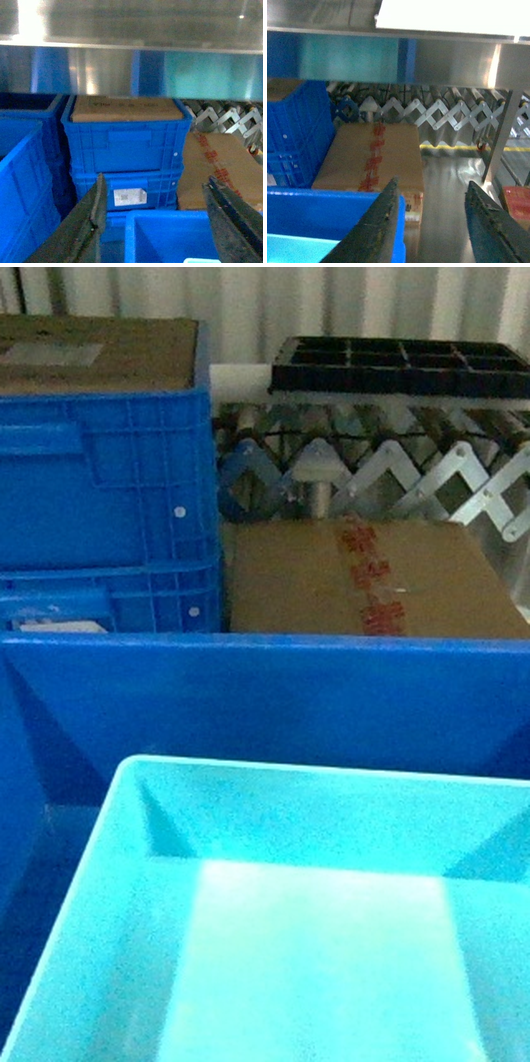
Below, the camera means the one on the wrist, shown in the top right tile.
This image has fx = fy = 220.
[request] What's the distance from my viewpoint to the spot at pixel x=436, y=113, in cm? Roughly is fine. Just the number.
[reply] 114
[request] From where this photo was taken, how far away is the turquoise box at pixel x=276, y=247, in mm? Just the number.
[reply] 494
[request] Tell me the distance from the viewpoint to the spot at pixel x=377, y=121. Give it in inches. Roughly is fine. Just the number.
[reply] 44
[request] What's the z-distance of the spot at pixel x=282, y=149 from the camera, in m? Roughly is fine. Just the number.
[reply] 0.66
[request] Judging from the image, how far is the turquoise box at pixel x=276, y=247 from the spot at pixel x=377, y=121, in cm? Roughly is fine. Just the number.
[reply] 72
